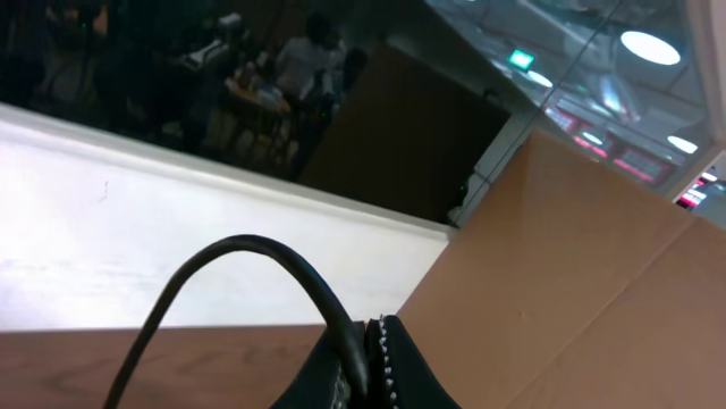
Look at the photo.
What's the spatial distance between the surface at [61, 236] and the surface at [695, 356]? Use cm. 113.7
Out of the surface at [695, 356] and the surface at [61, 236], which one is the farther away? surface at [695, 356]
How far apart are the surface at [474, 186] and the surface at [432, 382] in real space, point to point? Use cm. 112.6
